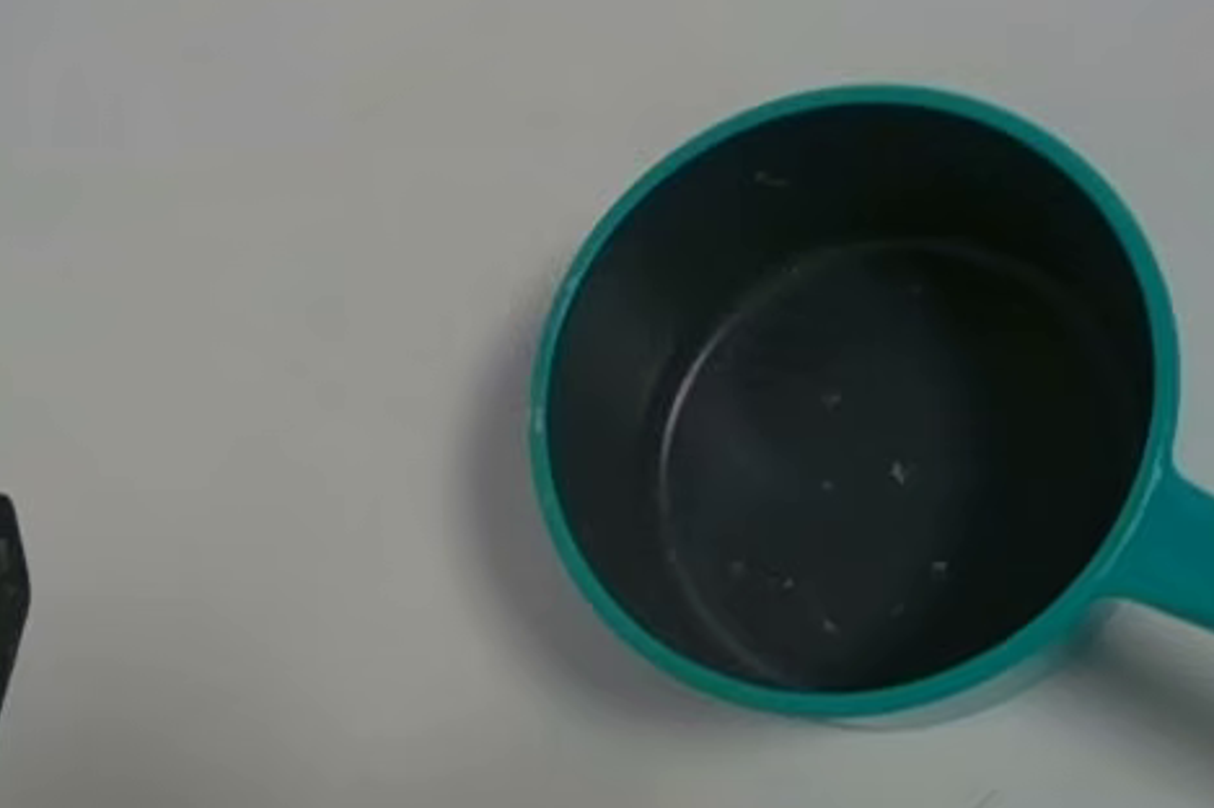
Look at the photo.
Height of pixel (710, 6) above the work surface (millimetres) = 0
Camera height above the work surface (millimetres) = 343
